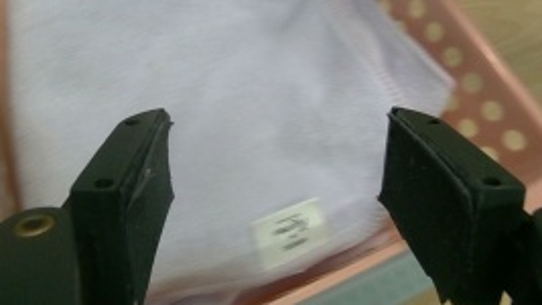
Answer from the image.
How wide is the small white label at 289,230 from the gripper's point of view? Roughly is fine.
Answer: I'd estimate 18 mm.
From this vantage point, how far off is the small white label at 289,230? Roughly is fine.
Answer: Close to 168 mm.
